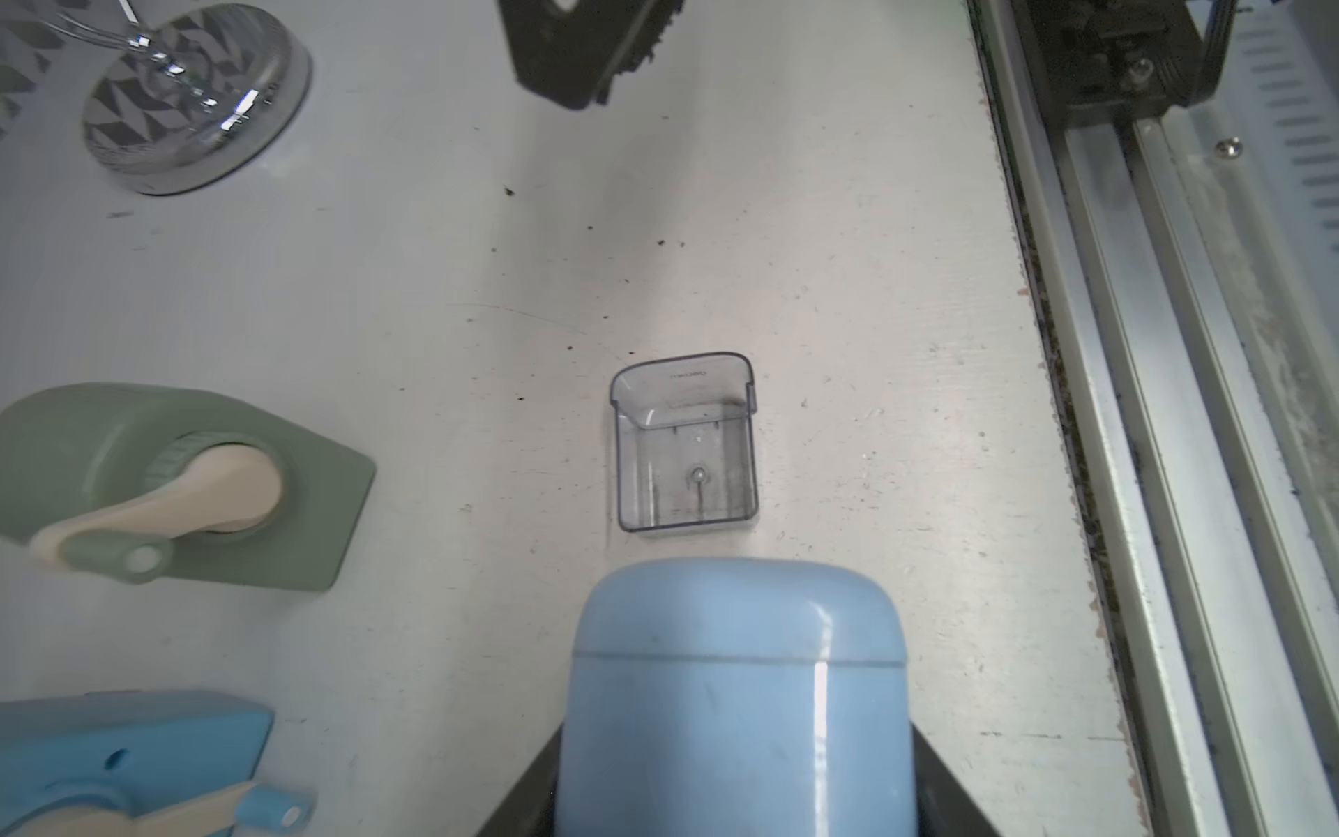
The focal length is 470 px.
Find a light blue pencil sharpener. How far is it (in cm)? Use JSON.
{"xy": [736, 725], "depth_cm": 6.1}
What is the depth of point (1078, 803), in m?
0.148
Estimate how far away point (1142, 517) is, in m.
0.171
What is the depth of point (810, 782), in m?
0.060
